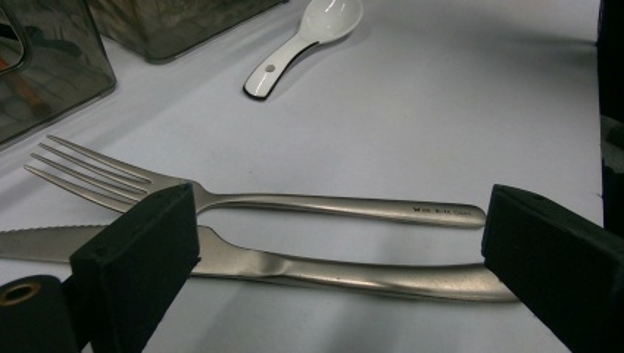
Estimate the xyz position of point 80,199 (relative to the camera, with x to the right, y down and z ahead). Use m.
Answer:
(-0.100, 0.010, 0.136)

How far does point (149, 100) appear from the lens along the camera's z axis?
17.9 cm

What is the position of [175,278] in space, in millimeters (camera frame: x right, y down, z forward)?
(-32, 24, 74)

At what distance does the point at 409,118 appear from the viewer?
20.1 cm

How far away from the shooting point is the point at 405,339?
0.385 ft

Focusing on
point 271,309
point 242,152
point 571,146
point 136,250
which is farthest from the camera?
point 571,146

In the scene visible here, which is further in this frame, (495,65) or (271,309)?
(495,65)

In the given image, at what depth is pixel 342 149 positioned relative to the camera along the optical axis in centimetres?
17.6

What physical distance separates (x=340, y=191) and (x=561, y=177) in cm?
13.5

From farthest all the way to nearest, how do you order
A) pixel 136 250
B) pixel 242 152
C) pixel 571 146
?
pixel 571 146, pixel 242 152, pixel 136 250

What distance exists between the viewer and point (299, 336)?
11.3cm

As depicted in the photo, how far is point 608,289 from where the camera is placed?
0.061m

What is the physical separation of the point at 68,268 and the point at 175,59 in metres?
0.141

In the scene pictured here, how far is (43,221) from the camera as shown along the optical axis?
0.128m

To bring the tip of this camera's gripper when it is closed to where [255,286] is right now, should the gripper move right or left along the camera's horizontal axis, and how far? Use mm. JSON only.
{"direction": "left", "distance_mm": 31}

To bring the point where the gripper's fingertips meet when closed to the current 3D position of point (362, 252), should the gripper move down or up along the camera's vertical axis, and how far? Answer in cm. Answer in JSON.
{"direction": "down", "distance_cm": 2.5}

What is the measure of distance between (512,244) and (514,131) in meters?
0.161

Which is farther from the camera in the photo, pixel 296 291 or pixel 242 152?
pixel 242 152

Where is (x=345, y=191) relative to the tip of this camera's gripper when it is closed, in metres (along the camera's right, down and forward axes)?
(0.007, 0.000, 0.044)

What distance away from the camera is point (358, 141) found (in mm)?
181

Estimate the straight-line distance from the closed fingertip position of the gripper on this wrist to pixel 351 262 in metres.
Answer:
0.034

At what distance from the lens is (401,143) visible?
0.185 metres

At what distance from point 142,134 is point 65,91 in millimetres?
41

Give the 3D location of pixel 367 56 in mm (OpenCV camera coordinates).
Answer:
(42, -90, 241)

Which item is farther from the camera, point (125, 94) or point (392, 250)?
point (125, 94)

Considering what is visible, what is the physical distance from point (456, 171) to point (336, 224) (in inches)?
3.17

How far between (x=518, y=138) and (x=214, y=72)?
0.652 feet
